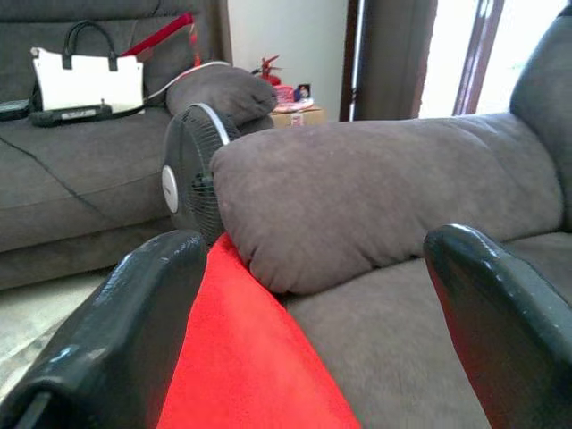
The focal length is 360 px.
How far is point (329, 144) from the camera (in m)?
0.52
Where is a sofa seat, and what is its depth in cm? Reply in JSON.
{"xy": [108, 160], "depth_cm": 90.6}
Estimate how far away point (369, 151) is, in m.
0.52
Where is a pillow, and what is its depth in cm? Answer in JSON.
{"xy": [235, 93], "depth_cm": 93.9}
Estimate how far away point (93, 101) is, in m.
1.09
